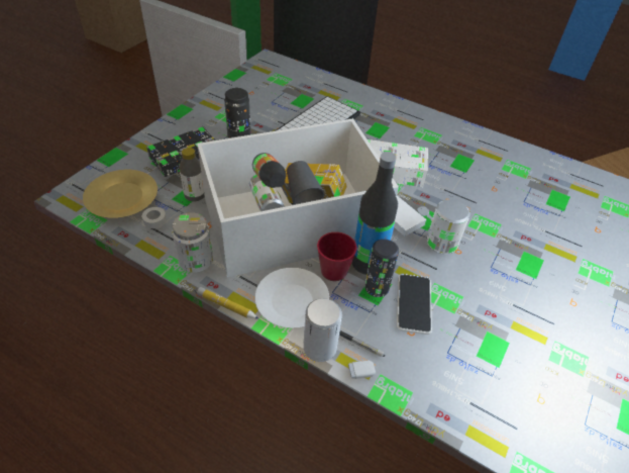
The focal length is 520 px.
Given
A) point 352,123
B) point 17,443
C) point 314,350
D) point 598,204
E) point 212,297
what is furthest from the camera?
point 17,443

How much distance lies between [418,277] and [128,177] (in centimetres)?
76.3

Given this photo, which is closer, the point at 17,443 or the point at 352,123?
the point at 352,123

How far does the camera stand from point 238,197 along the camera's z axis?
1297 mm

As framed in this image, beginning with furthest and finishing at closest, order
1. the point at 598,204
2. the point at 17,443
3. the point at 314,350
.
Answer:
the point at 17,443, the point at 598,204, the point at 314,350

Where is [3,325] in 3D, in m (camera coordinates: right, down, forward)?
(-1.181, 0.339, 1.962)

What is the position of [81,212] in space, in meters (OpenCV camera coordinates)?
(-0.559, -0.057, 1.238)

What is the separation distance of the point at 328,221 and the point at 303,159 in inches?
10.06

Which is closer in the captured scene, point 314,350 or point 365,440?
point 314,350

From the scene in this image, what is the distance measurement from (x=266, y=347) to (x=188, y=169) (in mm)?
946

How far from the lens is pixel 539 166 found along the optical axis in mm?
1448

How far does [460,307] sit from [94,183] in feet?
3.036

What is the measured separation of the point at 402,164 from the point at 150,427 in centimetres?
119.4

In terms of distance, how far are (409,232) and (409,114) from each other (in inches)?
20.17

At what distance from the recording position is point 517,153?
1484mm

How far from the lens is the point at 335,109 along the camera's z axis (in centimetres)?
156.1

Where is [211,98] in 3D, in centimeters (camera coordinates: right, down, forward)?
(-31.9, -42.7, 160.1)

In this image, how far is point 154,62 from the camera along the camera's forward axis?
8.545 feet

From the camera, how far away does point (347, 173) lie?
135.8 cm

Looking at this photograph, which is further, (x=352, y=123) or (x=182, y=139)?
(x=182, y=139)

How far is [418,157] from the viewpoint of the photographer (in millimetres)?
1356

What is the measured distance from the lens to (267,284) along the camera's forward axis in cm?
110.0

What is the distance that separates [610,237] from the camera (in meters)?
1.269
